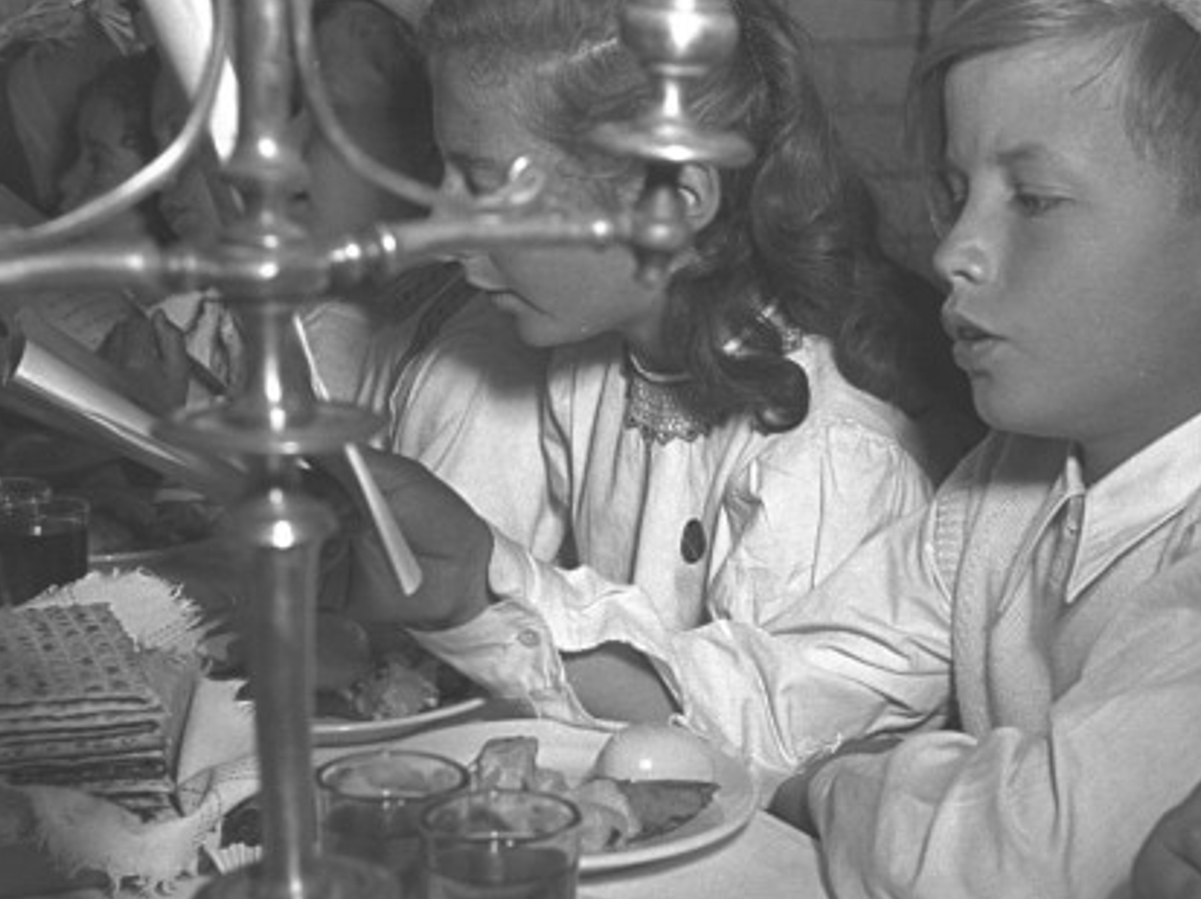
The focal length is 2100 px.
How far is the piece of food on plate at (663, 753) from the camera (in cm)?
124.6
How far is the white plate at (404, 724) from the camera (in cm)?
136.2
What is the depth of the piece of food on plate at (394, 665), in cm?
143.1
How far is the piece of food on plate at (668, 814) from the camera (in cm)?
119.3
